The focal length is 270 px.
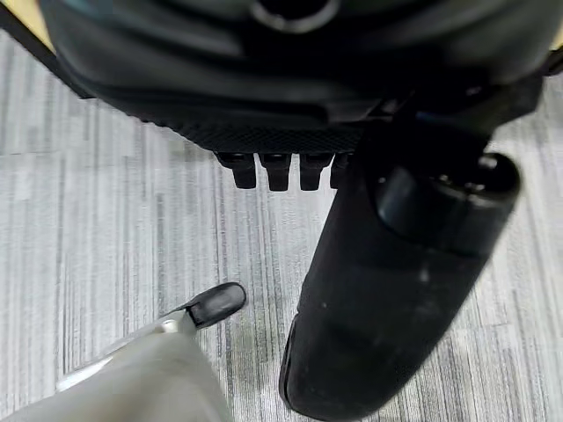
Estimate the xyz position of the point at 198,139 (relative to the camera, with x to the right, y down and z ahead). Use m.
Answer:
(-0.027, -0.023, 0.074)

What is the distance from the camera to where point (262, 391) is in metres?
0.566

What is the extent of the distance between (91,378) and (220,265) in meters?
0.482

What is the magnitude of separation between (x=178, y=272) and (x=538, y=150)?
0.945 metres

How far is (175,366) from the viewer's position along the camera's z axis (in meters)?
0.184

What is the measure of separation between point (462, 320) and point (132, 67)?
2.517ft

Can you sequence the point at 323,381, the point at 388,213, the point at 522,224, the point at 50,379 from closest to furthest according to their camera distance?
1. the point at 388,213
2. the point at 323,381
3. the point at 50,379
4. the point at 522,224

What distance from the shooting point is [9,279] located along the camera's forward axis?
56.4cm

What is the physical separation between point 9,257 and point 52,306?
0.150 meters

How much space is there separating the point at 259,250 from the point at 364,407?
54.4cm

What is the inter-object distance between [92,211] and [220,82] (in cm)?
70.2

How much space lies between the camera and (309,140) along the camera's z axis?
6.9 cm

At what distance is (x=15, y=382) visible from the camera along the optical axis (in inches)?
20.96

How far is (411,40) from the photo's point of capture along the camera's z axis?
3.9 cm

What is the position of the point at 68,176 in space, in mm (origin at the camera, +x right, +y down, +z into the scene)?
(-517, -100, 601)

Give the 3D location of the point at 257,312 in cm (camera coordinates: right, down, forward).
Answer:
(-8.5, 20.2, 58.4)

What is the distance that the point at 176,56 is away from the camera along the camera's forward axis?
0.044 m

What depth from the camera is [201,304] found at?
540 mm

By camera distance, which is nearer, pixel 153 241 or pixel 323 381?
pixel 323 381

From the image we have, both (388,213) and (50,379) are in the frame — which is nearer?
(388,213)

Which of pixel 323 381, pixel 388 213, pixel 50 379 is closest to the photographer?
pixel 388 213

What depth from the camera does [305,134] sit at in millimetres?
65

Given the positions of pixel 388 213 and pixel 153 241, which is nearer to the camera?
pixel 388 213
